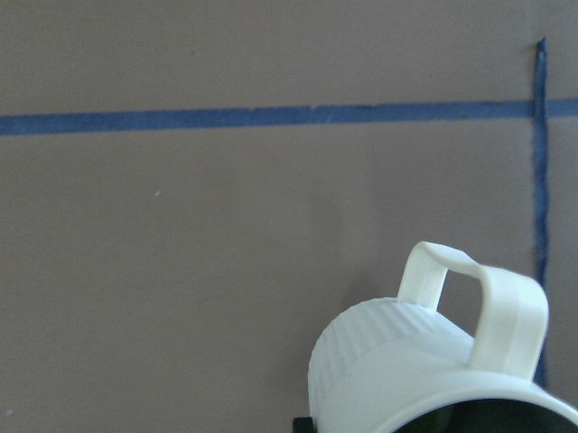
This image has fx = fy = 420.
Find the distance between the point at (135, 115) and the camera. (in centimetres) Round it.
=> 22cm
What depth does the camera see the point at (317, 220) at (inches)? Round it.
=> 9in
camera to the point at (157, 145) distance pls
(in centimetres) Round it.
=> 22cm
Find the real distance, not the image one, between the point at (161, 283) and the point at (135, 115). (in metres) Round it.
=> 0.09m
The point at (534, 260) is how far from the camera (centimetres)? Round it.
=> 24cm
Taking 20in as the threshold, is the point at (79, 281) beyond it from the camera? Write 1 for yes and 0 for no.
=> 0
